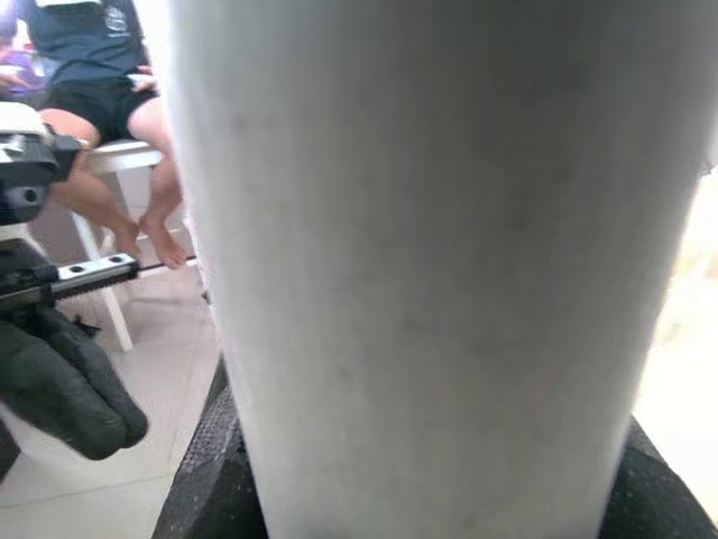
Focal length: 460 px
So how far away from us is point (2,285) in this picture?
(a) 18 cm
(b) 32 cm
(a) 18 cm
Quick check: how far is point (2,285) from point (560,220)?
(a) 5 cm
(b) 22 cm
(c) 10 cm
(b) 22 cm
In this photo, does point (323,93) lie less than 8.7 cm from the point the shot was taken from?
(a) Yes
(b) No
(a) Yes
